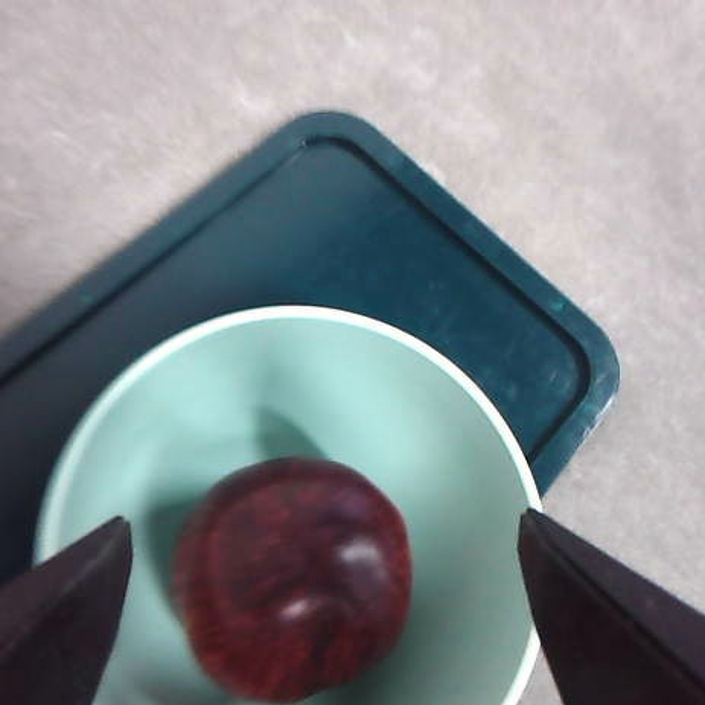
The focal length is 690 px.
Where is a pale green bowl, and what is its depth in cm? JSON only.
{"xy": [439, 396], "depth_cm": 19.5}
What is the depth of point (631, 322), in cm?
27.9
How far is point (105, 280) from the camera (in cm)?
23.6
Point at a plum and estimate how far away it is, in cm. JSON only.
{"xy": [294, 579], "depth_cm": 16.0}
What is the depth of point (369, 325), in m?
0.191
